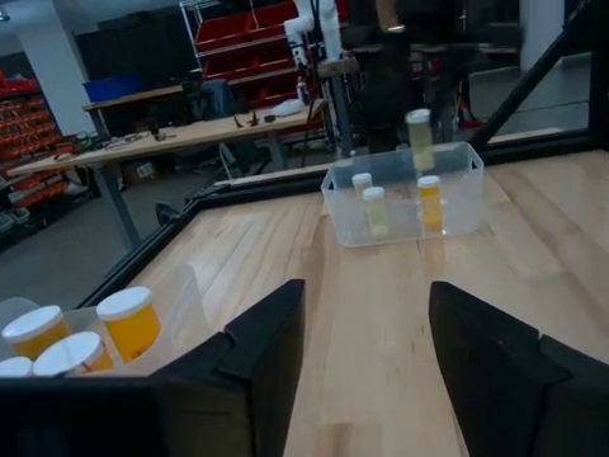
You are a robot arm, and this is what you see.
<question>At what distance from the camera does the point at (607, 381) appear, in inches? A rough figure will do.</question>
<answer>Around 2 inches.</answer>
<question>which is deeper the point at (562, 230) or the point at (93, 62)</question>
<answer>The point at (93, 62) is farther.</answer>
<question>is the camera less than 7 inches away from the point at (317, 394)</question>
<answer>no</answer>
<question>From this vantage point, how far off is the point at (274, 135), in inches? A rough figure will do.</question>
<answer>96 inches or so.</answer>
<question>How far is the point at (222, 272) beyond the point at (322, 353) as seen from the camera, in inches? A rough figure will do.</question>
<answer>7 inches behind.</answer>
